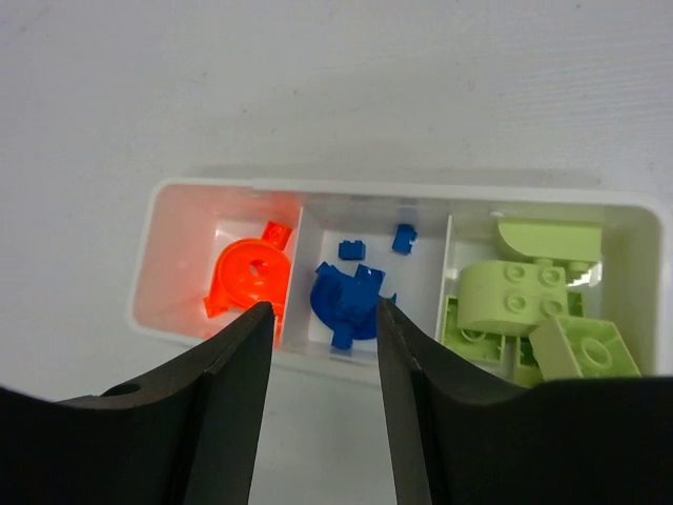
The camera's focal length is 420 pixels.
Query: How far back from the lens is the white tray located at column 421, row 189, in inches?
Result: 8.0
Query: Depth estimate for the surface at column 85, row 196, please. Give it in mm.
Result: 370
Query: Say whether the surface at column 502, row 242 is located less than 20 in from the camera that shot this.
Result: Yes.
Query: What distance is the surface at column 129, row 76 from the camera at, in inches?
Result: 14.9
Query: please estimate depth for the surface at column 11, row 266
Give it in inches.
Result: 15.3
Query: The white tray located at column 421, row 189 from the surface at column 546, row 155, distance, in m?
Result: 0.098
